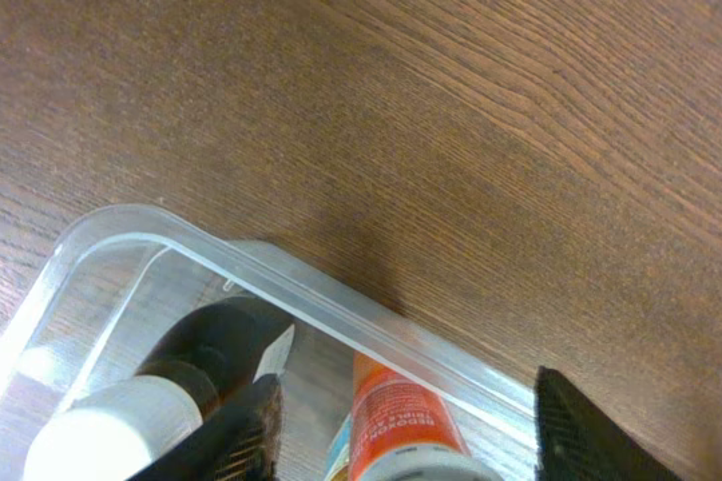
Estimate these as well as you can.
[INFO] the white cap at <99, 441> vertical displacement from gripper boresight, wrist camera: Down: 0.4 cm.
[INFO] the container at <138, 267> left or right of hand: Left.
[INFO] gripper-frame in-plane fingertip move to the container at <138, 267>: Left: 11.9 cm, down: 2.5 cm.
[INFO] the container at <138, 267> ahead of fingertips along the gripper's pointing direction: 10.5 cm.
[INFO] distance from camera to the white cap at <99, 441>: 8.9 cm.
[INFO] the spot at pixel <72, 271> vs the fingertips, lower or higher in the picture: Higher.
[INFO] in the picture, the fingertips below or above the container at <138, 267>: Below.
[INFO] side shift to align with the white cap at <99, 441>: Left: 6.0 cm.
